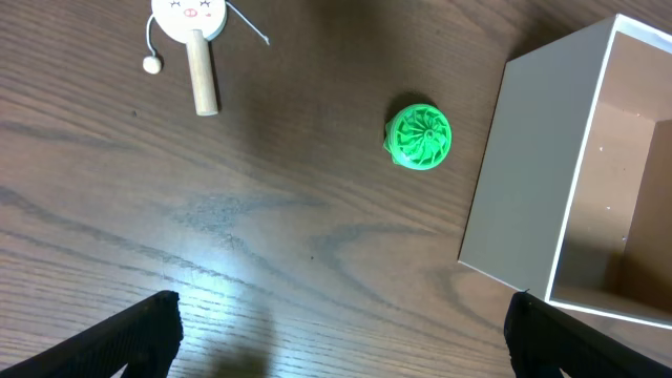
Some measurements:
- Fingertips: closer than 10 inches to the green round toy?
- yes
